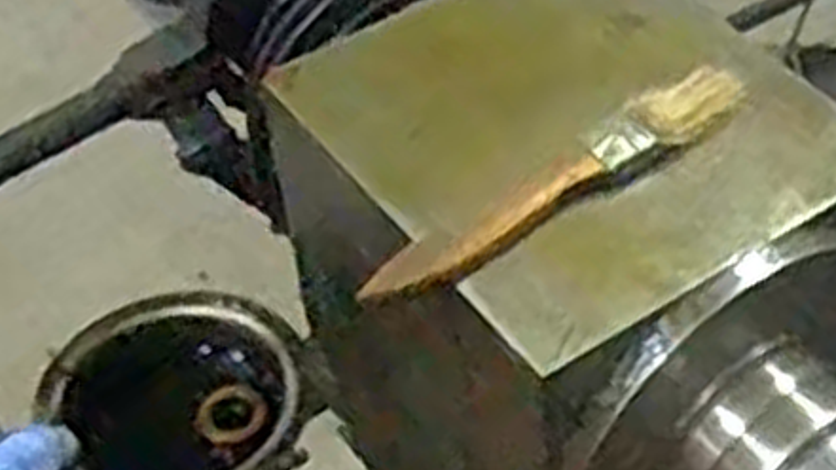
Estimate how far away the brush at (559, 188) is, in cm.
46.4
